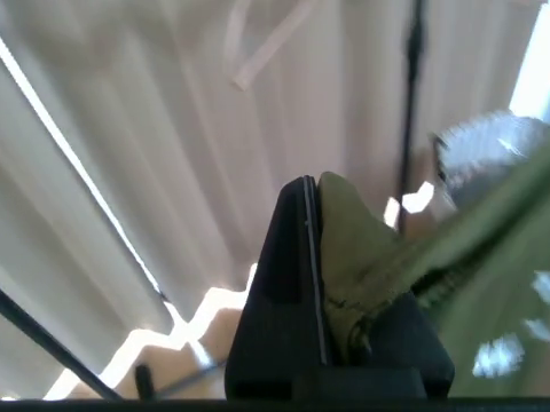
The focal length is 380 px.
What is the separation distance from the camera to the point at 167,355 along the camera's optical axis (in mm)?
1132

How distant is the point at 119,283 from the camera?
3.264ft

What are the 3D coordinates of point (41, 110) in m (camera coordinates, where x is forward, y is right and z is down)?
(0.662, -0.404, -0.167)

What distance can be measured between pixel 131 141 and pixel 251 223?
410 mm

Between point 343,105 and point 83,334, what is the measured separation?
924mm

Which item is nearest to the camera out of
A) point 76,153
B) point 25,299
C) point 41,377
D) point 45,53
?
point 45,53

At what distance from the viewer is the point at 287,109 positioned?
2.995 feet

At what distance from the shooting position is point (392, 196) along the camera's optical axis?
130.7 cm

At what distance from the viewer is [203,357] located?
43.67 inches

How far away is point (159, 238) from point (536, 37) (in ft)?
4.328

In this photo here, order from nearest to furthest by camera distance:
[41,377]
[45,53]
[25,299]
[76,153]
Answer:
[45,53]
[76,153]
[25,299]
[41,377]

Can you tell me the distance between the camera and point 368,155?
3.658 feet

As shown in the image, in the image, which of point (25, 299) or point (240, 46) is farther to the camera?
point (25, 299)

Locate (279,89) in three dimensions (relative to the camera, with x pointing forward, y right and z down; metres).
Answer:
(0.872, 0.009, -0.272)

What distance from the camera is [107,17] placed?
0.639 metres

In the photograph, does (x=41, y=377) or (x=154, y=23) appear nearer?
(x=154, y=23)

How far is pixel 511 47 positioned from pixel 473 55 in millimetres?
179

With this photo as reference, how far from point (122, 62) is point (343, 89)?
1.674 feet

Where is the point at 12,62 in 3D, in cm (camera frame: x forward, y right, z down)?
(60.6, -41.6, -22.8)

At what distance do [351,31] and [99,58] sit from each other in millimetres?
534

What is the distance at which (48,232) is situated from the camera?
85.0cm

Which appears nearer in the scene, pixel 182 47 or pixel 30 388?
pixel 182 47

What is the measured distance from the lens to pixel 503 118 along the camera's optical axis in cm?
102.7
